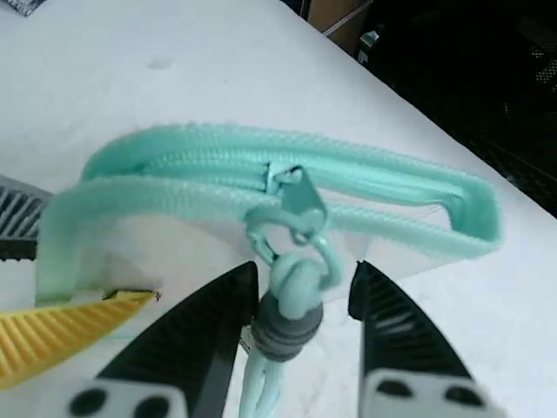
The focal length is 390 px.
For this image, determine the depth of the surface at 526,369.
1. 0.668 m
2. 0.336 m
2
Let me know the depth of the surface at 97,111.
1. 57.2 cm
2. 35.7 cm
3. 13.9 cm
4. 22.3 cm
2
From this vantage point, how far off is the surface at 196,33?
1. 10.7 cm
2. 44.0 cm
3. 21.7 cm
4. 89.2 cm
2
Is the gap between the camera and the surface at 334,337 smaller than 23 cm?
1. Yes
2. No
2
